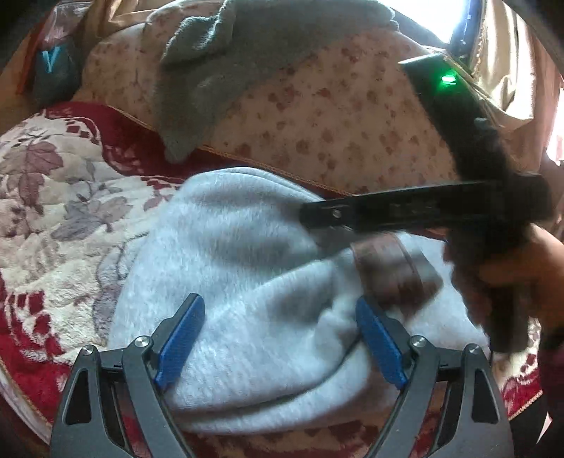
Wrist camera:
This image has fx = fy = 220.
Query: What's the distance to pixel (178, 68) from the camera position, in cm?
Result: 32.0 cm
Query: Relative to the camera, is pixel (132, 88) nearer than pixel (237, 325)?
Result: no
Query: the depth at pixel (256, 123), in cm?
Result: 38.1 cm
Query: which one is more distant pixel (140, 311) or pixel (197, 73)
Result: pixel (197, 73)
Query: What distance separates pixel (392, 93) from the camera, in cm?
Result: 37.7 cm
